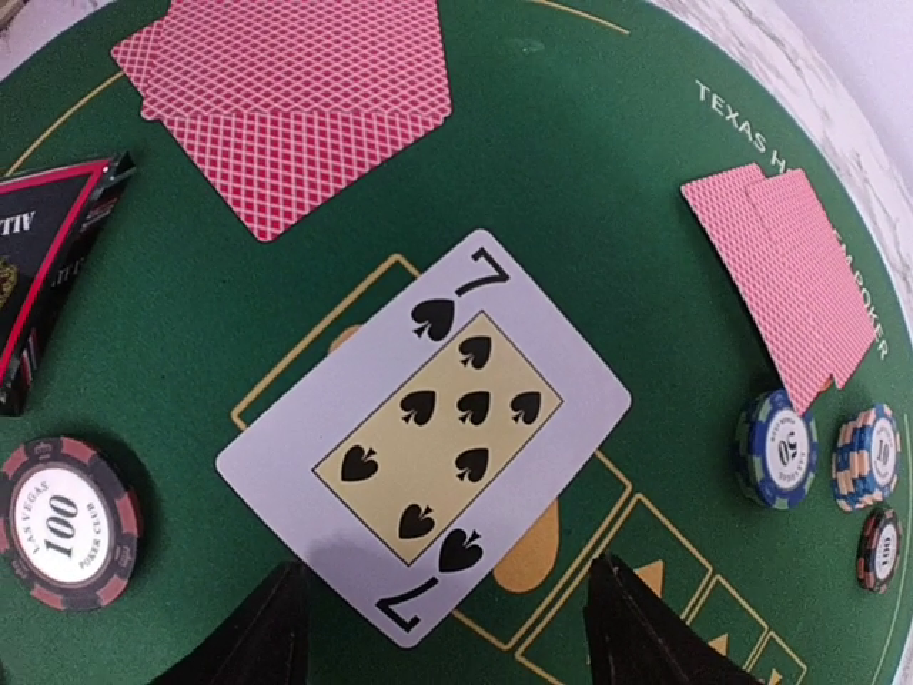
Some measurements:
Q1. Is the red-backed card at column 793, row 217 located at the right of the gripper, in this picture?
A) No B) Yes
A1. B

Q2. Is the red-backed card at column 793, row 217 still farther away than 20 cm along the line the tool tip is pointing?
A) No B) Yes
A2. A

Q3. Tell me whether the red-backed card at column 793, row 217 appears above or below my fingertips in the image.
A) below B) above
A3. B

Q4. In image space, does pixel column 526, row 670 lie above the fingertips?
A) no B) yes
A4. A

